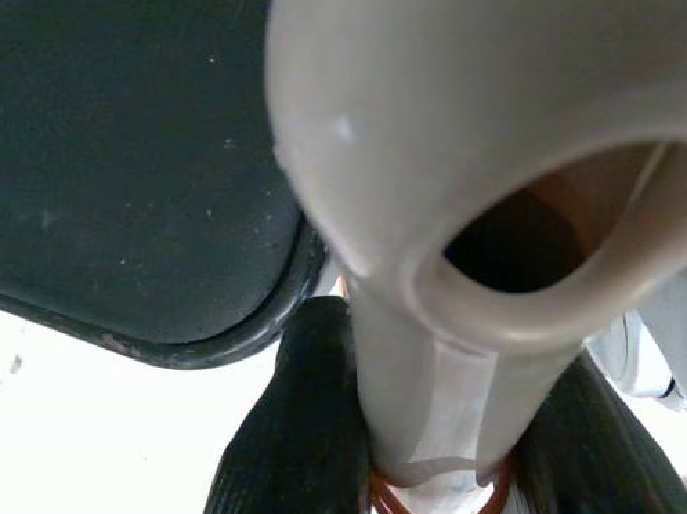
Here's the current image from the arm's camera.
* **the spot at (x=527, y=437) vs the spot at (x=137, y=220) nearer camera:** the spot at (x=527, y=437)
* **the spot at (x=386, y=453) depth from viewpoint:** 67 mm
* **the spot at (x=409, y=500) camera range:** 69 mm
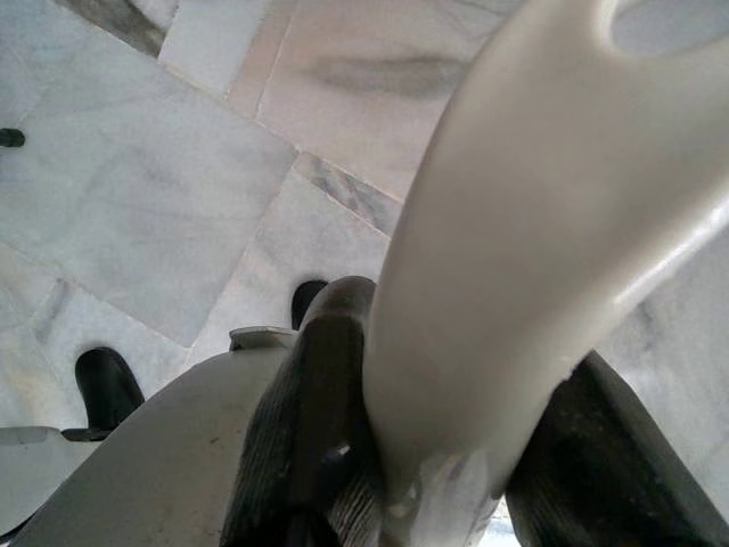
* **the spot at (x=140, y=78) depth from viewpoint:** 625 mm
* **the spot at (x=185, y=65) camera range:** 622 mm
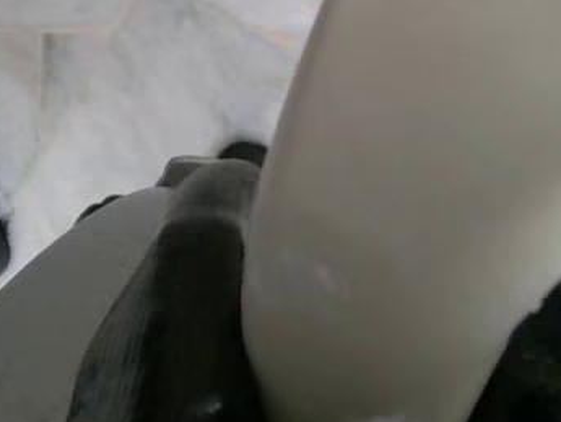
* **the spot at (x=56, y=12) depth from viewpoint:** 588 mm
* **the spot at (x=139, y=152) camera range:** 611 mm
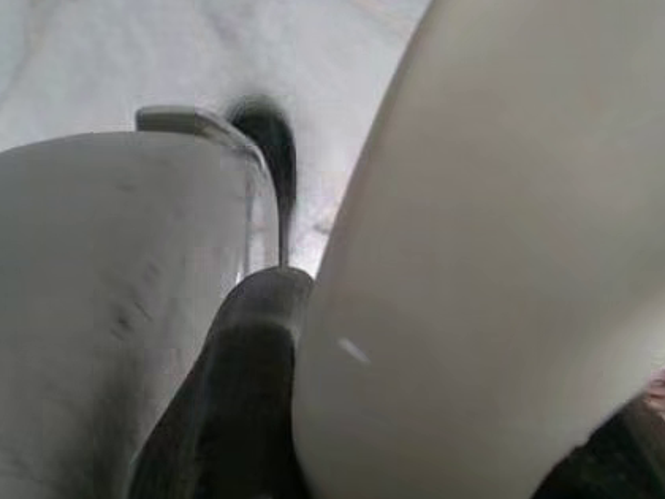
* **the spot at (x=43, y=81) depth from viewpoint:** 580 mm
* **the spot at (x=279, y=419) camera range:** 57 mm
